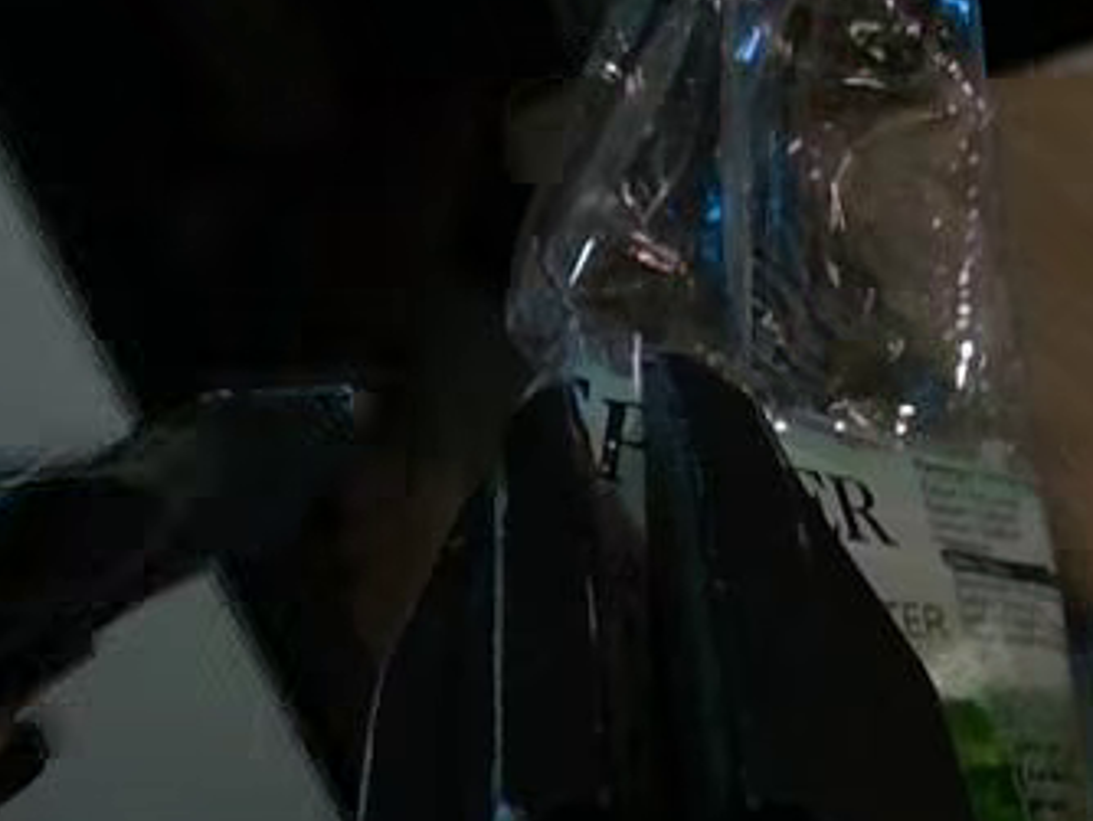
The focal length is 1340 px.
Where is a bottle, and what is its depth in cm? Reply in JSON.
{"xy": [767, 204], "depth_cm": 12.4}
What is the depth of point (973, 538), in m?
0.11
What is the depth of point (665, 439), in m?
0.10
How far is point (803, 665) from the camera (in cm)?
7.3
